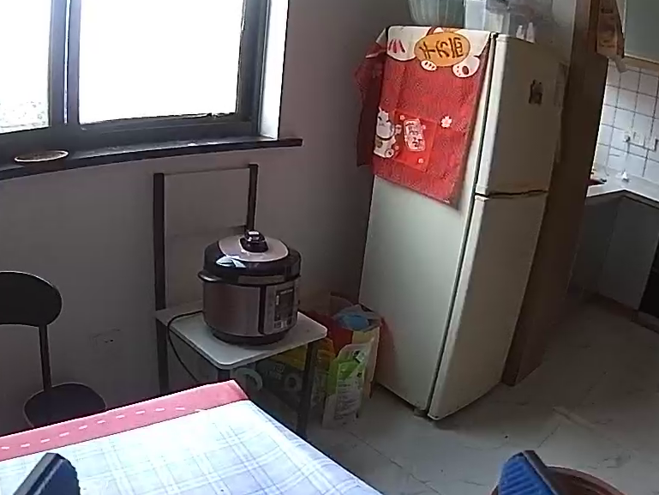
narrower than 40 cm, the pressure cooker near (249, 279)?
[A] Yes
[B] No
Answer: A
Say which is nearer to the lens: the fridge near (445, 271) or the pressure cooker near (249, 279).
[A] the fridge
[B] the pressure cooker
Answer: B
